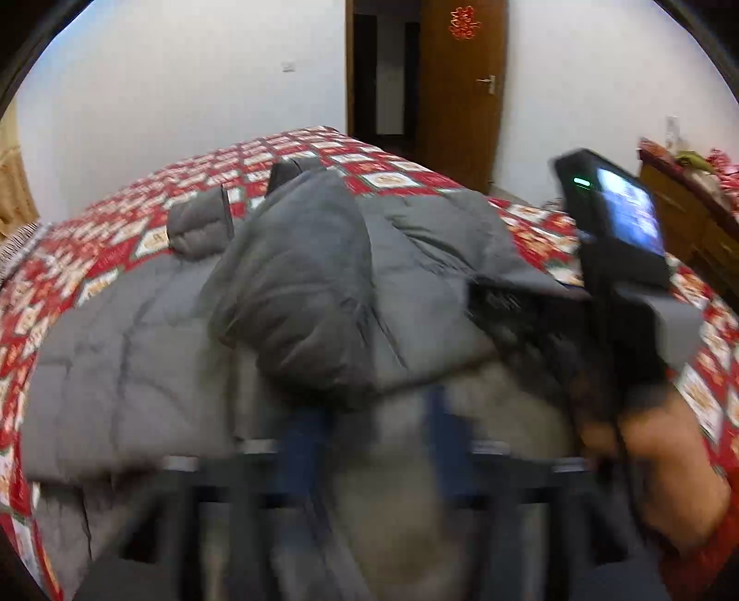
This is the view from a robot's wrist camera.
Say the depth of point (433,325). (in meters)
0.160
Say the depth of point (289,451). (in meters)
0.080
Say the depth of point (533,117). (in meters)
1.275
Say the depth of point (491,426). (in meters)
0.125
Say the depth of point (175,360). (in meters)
0.158
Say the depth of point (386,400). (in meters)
0.137
